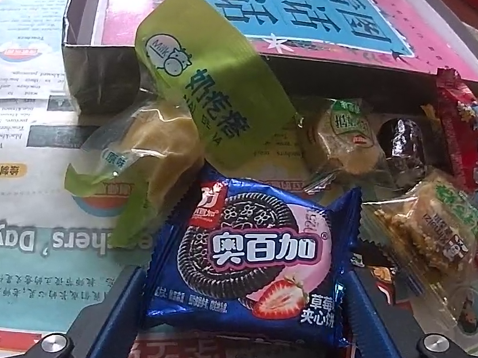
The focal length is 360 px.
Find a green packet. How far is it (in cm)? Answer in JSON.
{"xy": [200, 62], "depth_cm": 13.3}
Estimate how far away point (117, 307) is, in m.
0.09
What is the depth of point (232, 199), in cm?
11.8
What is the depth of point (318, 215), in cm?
11.7
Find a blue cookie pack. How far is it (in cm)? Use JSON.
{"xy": [248, 259], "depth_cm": 10.7}
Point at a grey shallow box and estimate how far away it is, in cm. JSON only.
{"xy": [104, 77], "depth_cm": 13.8}
